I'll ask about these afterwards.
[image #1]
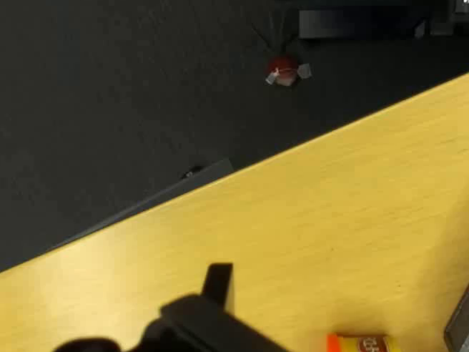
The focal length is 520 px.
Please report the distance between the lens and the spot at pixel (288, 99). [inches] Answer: 47.2 inches
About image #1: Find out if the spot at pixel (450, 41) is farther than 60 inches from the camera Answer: Nope
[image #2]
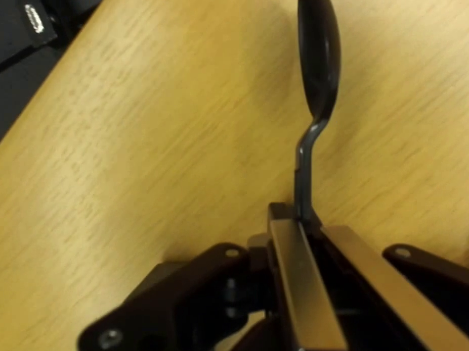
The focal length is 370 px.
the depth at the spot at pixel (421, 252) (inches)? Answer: 4.8 inches
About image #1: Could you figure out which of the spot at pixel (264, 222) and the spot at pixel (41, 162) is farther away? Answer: The spot at pixel (41, 162)
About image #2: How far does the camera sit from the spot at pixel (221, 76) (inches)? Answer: 7.0 inches
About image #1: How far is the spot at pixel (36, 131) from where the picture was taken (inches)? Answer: 53.7 inches
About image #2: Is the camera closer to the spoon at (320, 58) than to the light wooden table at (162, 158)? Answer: Yep
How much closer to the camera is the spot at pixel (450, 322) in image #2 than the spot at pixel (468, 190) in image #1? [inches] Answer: 12.7 inches
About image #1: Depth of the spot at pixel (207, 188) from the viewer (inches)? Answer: 17.6 inches
